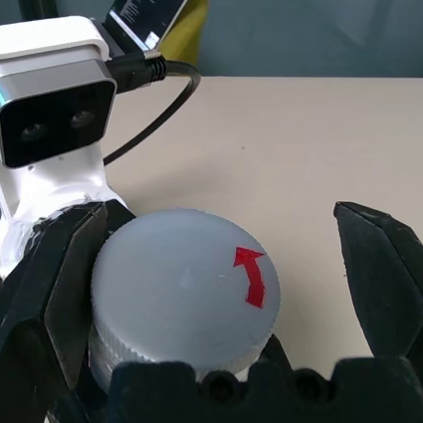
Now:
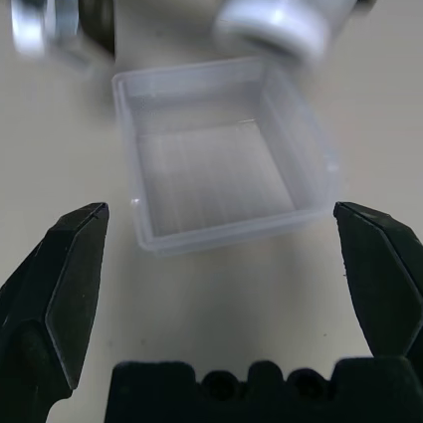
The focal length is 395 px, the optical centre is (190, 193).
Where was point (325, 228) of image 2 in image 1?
out of view
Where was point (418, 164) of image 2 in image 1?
out of view
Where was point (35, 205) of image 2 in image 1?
out of view
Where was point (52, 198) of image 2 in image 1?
out of view
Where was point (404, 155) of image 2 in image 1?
out of view
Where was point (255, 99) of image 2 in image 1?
out of view
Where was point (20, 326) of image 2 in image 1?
on the gripper
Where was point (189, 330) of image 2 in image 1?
out of view
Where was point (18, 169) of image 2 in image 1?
out of view
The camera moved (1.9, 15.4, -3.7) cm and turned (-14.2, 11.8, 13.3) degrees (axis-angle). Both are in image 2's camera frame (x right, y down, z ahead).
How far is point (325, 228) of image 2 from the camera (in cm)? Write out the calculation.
Match in image 1: out of view, so can't triangulate
Depth: about 20.8 cm
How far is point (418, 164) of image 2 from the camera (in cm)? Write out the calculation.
Match in image 1: out of view, so can't triangulate
Depth: about 23.6 cm
